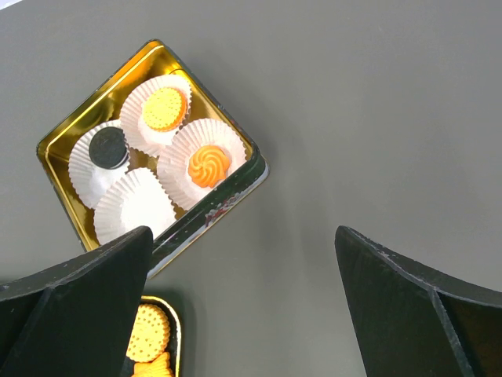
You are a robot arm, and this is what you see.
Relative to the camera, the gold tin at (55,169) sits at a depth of 12.2 inches.
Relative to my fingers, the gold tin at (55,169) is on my left.
